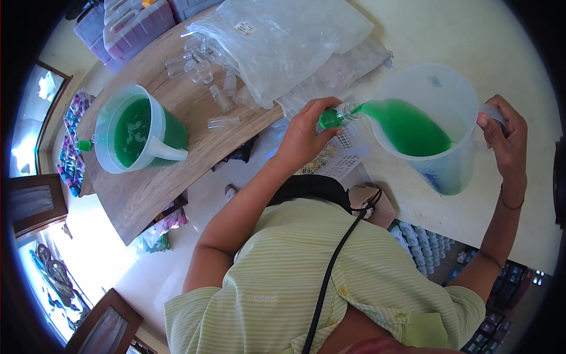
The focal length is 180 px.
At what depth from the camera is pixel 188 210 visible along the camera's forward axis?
1.14 metres

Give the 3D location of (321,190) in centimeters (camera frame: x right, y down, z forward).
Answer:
(7.7, 1.9, 43.4)

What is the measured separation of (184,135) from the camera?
44.6cm

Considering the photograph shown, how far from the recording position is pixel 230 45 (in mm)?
361

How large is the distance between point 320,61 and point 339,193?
0.35 metres

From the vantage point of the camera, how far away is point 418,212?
97.2cm

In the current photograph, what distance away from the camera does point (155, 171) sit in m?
0.45

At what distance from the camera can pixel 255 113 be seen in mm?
511

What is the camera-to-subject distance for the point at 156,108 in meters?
0.25

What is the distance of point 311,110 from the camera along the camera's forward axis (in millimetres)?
267

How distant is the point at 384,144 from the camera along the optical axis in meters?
0.20

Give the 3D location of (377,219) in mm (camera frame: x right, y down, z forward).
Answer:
(687, 293, 1289)

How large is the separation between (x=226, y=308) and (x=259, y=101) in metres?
0.44

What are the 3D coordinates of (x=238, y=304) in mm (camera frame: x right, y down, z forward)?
(-48, 117, 140)
